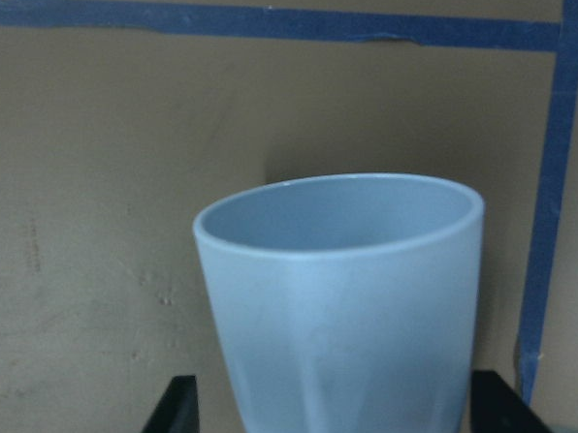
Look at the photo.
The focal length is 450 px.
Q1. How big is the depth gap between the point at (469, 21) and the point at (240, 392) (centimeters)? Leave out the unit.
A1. 2.2

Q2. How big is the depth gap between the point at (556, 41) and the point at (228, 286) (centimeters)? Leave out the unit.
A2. 4.4

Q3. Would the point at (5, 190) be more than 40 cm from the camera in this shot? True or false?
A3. false

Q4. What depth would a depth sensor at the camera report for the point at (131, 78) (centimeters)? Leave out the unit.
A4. 15.8

